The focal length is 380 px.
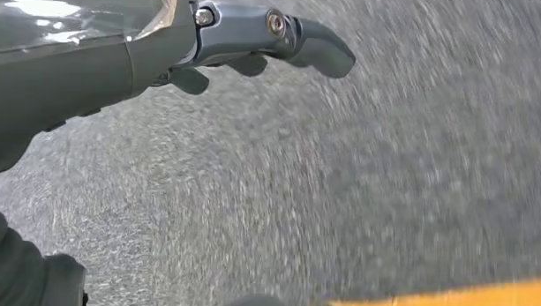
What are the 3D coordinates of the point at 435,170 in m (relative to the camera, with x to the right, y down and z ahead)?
(0.178, 0.019, 0.419)

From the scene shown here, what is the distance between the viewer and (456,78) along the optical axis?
1.372 feet

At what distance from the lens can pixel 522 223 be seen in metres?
0.370

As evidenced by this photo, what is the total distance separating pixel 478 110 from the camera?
1.320ft

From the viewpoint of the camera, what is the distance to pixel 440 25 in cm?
43.4

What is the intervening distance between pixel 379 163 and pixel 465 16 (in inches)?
7.24

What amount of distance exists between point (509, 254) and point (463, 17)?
9.90 inches

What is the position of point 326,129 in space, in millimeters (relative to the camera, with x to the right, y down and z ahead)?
(72, -30, 495)

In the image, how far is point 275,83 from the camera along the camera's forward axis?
0.544 m

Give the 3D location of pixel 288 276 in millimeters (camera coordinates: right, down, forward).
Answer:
(23, 162, 500)

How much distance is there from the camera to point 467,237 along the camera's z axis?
1.294 ft

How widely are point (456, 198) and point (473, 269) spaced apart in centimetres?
7.2

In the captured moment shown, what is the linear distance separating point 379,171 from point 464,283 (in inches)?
5.69

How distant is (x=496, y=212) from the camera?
383mm

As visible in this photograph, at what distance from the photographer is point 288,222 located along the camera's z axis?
0.511 meters

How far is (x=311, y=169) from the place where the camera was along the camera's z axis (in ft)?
1.643

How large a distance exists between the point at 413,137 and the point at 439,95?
0.052 meters
